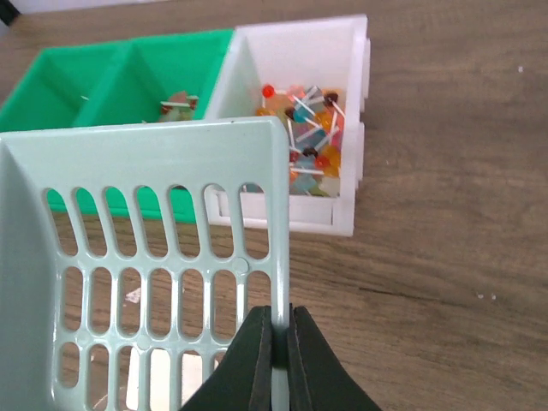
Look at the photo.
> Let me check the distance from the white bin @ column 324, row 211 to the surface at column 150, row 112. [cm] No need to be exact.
24
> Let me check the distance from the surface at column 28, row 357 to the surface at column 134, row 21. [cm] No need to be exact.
55
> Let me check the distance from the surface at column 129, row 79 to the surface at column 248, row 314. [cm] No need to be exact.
33
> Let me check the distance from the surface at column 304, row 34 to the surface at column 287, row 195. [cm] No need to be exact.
26
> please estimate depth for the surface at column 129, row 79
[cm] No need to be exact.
34
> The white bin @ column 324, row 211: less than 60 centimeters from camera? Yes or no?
yes
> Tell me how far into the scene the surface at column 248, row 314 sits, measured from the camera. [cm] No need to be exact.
8
